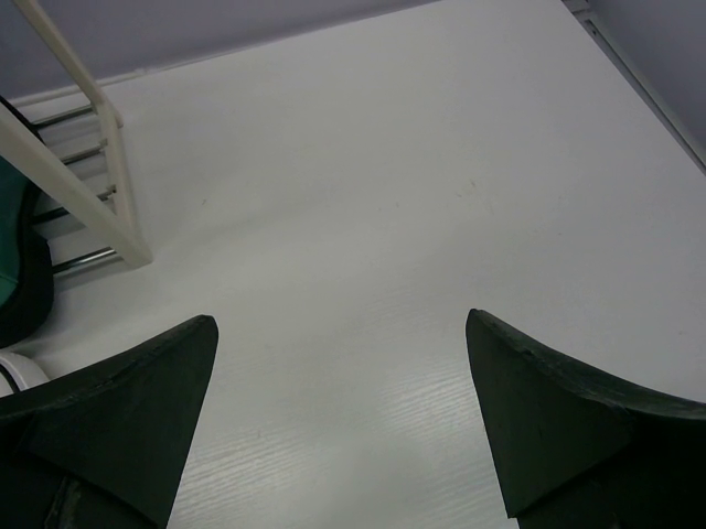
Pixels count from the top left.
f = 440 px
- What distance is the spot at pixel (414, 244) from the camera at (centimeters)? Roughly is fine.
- Roughly 38 cm.
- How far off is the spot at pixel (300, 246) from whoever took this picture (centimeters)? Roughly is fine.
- It's 38 cm away.
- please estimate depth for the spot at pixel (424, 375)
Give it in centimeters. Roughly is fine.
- Roughly 33 cm from the viewpoint.
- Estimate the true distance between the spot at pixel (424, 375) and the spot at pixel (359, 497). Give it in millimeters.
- Best guess: 97 mm.
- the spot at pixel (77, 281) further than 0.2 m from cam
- yes
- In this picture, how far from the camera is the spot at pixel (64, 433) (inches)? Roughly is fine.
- Looks like 3 in.
